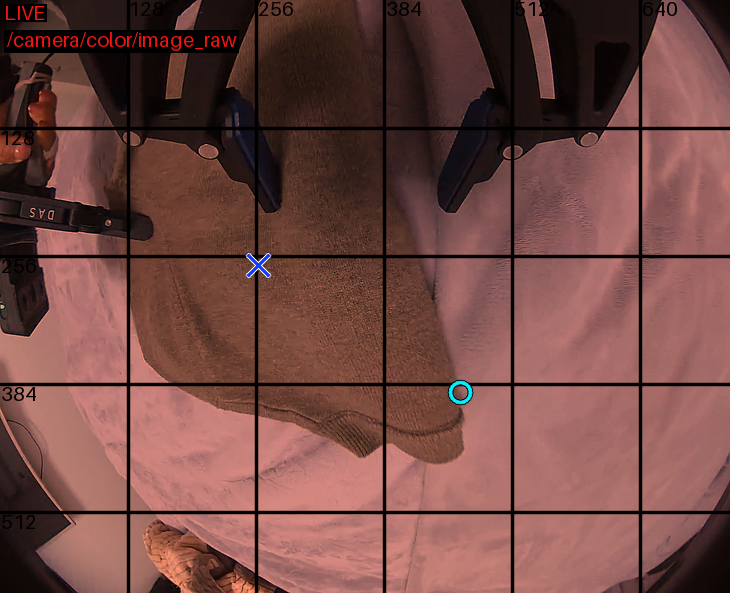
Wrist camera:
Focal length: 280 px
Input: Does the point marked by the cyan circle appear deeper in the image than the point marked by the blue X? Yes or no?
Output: Yes.
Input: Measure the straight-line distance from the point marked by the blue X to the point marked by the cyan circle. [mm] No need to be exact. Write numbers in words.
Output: One hundred thirty-eight millimetres.
